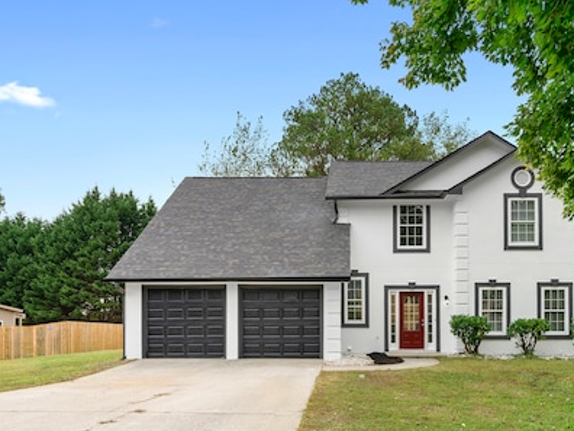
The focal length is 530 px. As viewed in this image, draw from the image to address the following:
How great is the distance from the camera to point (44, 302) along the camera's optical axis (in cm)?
3497

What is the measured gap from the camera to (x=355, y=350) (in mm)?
17252

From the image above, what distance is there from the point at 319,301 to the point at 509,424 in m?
9.41

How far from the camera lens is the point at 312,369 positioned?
13908 mm

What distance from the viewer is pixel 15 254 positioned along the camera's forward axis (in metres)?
36.7

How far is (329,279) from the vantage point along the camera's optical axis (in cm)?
1572

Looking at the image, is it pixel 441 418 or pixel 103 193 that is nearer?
pixel 441 418

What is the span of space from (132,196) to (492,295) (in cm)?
2812

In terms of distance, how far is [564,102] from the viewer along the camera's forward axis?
7756 millimetres

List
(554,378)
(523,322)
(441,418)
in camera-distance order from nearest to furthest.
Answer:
(441,418) < (554,378) < (523,322)

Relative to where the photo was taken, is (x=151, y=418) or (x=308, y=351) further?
(x=308, y=351)

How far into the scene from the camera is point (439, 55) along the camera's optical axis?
8.30 metres

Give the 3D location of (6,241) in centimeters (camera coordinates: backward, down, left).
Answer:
(-3770, 180, 1863)

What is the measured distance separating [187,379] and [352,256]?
7.22m

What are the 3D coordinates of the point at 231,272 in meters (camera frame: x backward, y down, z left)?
(-16.31, 1.73, 1.65)

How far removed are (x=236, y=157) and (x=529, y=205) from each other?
2249 centimetres

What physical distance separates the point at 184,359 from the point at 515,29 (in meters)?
13.4

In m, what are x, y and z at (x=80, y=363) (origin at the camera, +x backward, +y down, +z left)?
(-16.66, 4.49, 6.18)

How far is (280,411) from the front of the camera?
341 inches

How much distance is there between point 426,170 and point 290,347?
7.34 metres

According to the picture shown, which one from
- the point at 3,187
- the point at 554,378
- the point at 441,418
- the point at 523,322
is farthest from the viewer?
the point at 3,187

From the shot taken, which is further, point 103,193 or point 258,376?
point 103,193

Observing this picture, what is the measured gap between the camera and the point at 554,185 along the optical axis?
907 centimetres
